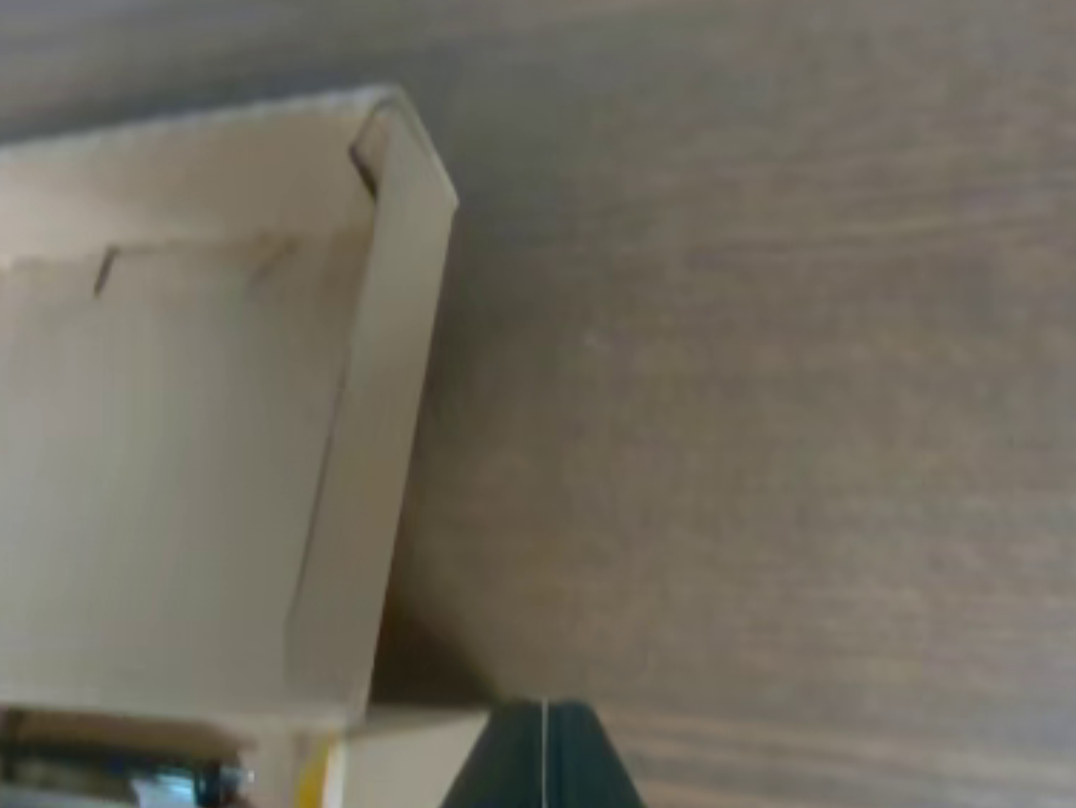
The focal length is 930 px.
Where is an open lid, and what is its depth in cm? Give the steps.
Position in the image: (101, 461)
Edge pixels: (21, 707), (64, 138)
Size in the image = sqrt((64 - 21)^2 + (707 - 138)^2) = 571 px
Actual size ≈ 14.4 cm
Depth = focal length * actual size / size in the image = 930 * 14.4 / 571 = 23.5 cm
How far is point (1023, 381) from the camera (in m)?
0.259
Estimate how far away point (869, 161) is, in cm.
28.8
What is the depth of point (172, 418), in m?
0.241
